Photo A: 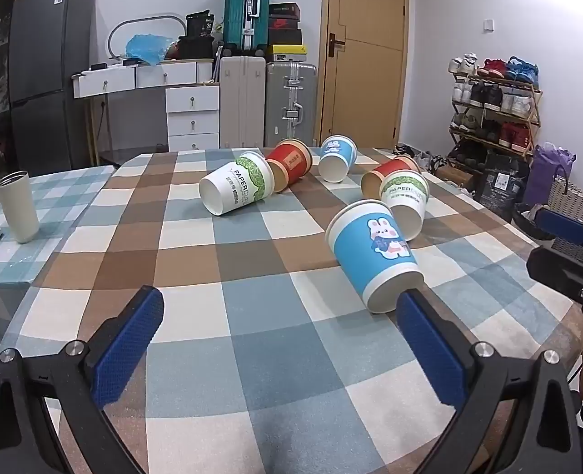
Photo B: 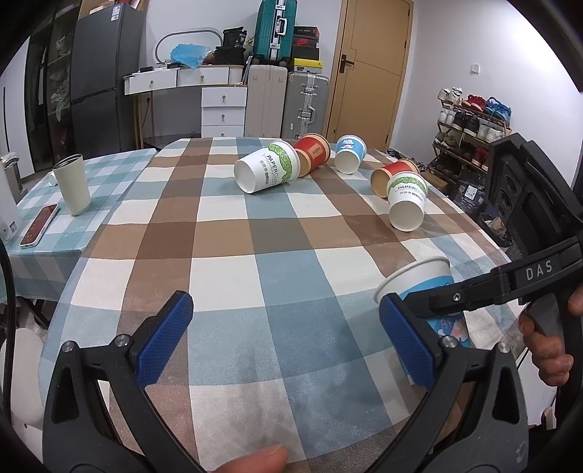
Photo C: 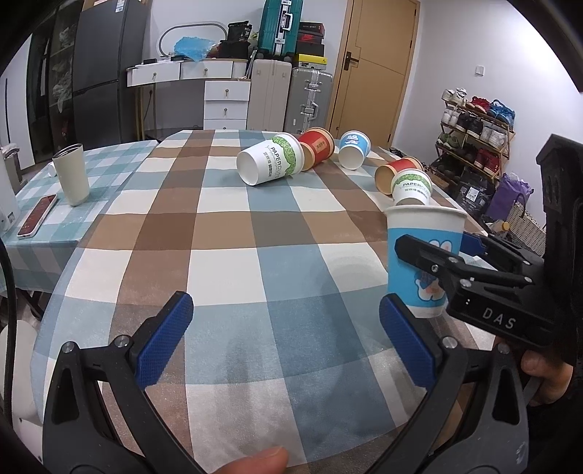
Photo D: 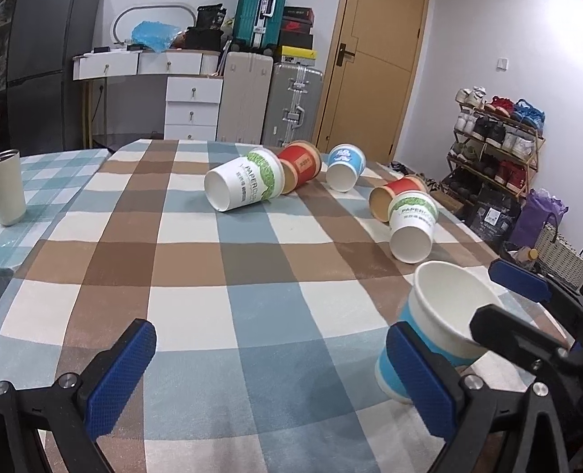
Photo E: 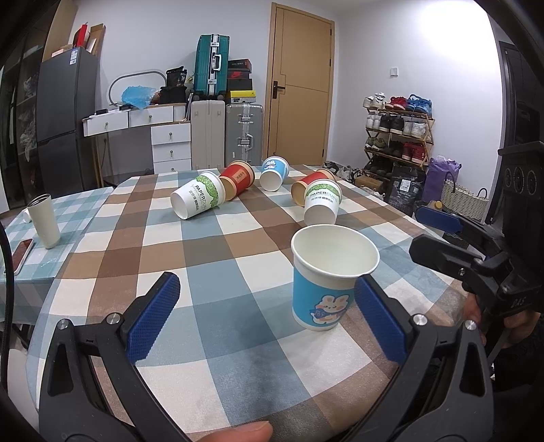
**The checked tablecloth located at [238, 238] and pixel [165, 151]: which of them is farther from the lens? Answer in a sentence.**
Comparing how far the checked tablecloth located at [238, 238] and pixel [165, 151] are from the camera, the farther is pixel [165, 151].

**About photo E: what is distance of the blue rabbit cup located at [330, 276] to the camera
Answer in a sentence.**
Along the camera's viewing axis, the blue rabbit cup located at [330, 276] is 0.135 m out.

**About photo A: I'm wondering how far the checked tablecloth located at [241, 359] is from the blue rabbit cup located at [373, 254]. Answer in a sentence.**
The Euclidean distance from the blue rabbit cup located at [373, 254] to the checked tablecloth located at [241, 359] measures 0.129 m.

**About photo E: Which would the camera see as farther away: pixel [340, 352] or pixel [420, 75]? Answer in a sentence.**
Of pixel [340, 352] and pixel [420, 75], the camera is farther from pixel [420, 75].

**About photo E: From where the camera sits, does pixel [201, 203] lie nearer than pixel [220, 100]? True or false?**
True

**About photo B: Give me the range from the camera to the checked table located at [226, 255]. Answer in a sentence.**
The camera sees the checked table located at [226, 255] at a depth of 0.225 m.

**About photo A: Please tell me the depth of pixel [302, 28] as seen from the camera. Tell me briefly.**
The depth of pixel [302, 28] is 1.848 m.

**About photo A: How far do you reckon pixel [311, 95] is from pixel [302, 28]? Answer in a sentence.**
In the real scene, pixel [311, 95] and pixel [302, 28] are separated by 0.777 m, point to point.

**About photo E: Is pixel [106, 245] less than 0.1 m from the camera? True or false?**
False

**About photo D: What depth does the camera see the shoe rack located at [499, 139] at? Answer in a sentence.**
The scene depth at the shoe rack located at [499, 139] is 1.352 m.

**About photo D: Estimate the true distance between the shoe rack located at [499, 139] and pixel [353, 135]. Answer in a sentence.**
The distance of the shoe rack located at [499, 139] from pixel [353, 135] is about 1.429 m.

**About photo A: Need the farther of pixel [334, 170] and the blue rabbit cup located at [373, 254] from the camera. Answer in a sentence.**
Of pixel [334, 170] and the blue rabbit cup located at [373, 254], the one with the larger depth is pixel [334, 170].

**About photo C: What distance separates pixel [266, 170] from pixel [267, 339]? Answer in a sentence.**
The vector from pixel [266, 170] to pixel [267, 339] has a length of 0.226 m.

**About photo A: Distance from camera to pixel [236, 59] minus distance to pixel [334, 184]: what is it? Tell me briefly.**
Depth-wise, pixel [236, 59] exceeds pixel [334, 184] by 0.973 m.

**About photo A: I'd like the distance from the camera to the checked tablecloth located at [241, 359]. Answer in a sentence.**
The range from the camera to the checked tablecloth located at [241, 359] is 0.185 m.

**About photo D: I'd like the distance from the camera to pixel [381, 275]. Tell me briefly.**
The depth of pixel [381, 275] is 0.291 m.

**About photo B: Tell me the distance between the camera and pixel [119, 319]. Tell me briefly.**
Pixel [119, 319] lies at roughly 0.140 m from the camera.

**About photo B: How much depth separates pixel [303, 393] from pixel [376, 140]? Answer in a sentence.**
Along the optical axis, pixel [376, 140] is offset behind pixel [303, 393] by 2.371 m.

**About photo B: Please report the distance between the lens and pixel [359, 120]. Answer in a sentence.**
From the look of it, pixel [359, 120] is 2.287 m from the camera.

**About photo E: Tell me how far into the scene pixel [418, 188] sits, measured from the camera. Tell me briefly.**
Pixel [418, 188] is at a depth of 1.353 m.

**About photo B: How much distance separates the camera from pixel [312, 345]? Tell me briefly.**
From the lens, pixel [312, 345] is about 0.156 m away.

